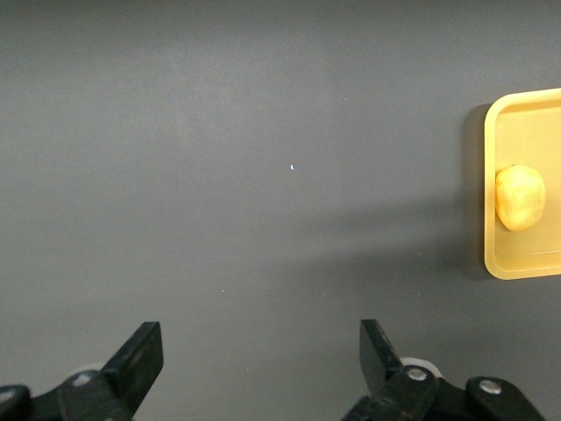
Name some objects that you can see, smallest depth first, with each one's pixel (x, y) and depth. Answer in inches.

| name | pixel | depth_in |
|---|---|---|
| yellow potato | [521, 195] | 17.8 |
| yellow plastic tray | [521, 128] | 19.2 |

